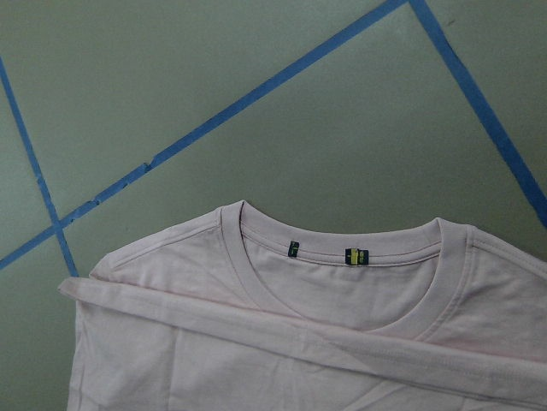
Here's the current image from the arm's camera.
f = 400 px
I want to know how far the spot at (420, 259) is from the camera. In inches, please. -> 11.0 in
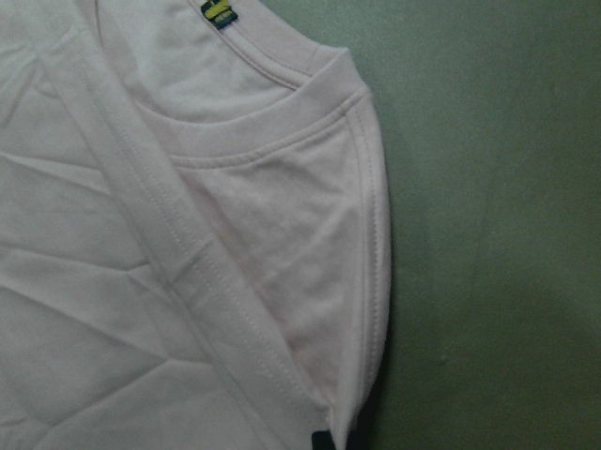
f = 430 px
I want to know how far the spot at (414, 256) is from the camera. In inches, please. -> 6.4 in
